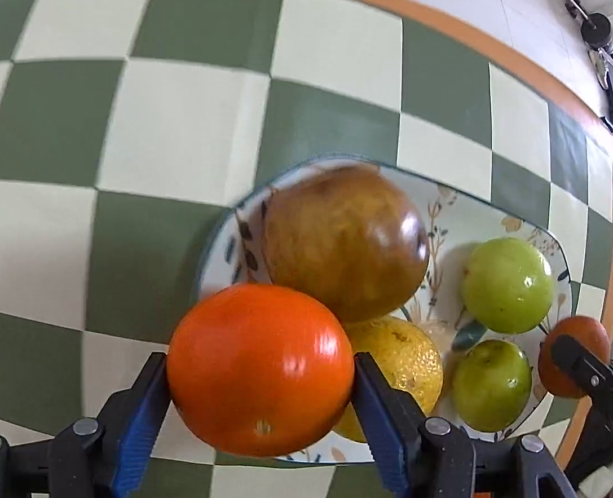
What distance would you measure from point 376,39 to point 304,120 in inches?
3.21

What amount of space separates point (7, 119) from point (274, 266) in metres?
0.18

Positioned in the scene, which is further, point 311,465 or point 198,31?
point 311,465

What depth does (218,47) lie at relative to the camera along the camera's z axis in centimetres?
16.6

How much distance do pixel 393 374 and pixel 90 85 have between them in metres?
0.21

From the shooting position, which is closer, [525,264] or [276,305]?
[276,305]

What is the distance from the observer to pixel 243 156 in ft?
0.57

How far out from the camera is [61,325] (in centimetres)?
14.9

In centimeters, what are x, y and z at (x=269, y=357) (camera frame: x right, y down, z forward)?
(-1.0, 2.9, 9.0)

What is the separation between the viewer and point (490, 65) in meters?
0.22

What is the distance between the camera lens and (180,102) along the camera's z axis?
162mm

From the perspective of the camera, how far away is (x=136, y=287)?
161mm

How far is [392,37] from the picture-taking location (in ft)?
0.64

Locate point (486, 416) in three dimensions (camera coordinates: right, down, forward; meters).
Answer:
(0.112, 0.096, 0.169)

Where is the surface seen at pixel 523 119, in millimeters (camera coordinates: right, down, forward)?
(183, -107, 231)

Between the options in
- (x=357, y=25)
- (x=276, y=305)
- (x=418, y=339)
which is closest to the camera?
(x=276, y=305)

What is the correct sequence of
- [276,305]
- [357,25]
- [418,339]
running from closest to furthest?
[276,305]
[418,339]
[357,25]

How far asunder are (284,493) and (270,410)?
6.18 inches

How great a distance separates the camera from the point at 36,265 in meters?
0.14

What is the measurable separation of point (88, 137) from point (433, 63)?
22.2 centimetres

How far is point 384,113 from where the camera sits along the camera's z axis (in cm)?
19.4

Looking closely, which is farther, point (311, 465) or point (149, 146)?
point (311, 465)

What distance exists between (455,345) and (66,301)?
0.24m
